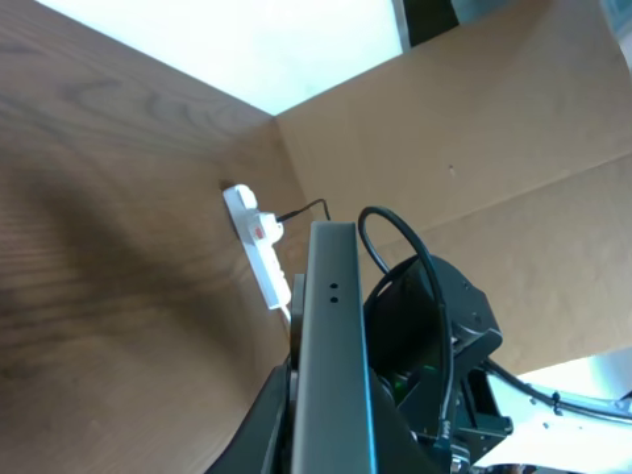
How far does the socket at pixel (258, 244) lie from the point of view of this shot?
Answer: 0.685 m
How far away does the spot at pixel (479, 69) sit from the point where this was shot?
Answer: 0.948 m
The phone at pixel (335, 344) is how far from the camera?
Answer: 0.083 m
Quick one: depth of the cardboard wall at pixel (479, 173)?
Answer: 0.969 m
